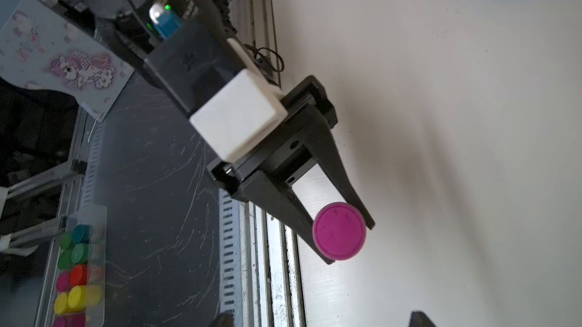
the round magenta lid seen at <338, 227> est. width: 3.2 cm
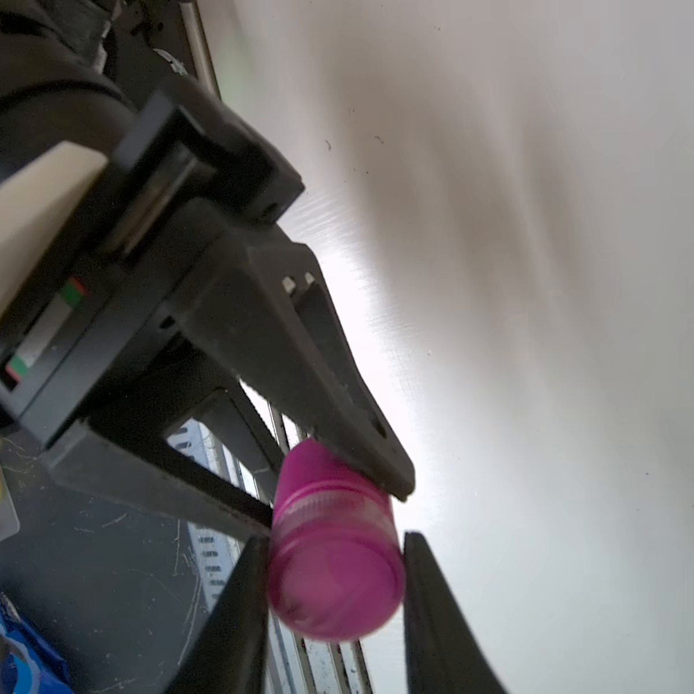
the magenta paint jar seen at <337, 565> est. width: 2.9 cm
